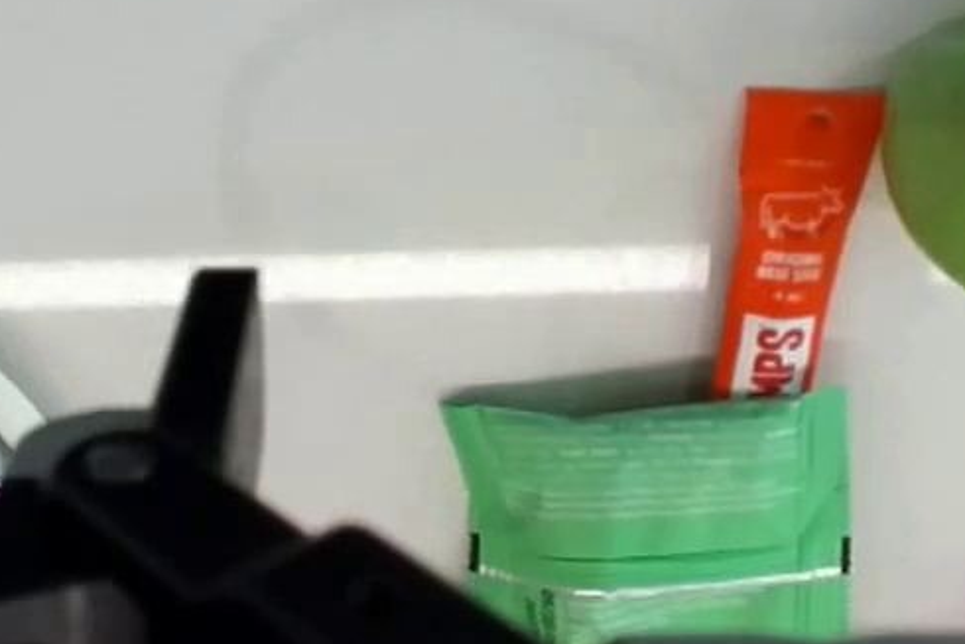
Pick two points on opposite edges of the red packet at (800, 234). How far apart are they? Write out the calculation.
Physical span: about 7.6 cm
Edges: (783, 394), (816, 92)
Span in the image = sqrt((816 - 783)^2 + (394 - 92)^2) = 304 px
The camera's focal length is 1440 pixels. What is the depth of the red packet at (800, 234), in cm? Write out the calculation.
Depth = focal length * physical span / span in the image = 1440 * 7.6 / 304 = 36.0 cm
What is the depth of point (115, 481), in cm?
11.3
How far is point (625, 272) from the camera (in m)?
0.365
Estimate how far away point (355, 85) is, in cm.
34.7
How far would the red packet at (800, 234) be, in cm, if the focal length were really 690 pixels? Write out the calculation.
Depth = focal length * physical span / span in the image = 690 * 7.6 / 304 = 17.2 cm
